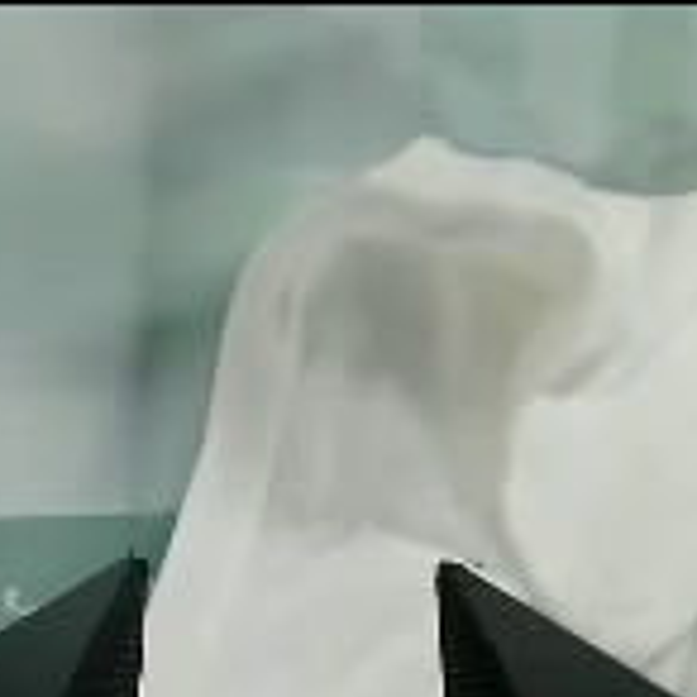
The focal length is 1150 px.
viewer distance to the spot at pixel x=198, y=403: 25 centimeters
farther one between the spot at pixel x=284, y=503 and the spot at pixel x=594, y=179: the spot at pixel x=594, y=179
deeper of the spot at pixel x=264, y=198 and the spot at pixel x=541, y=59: the spot at pixel x=541, y=59
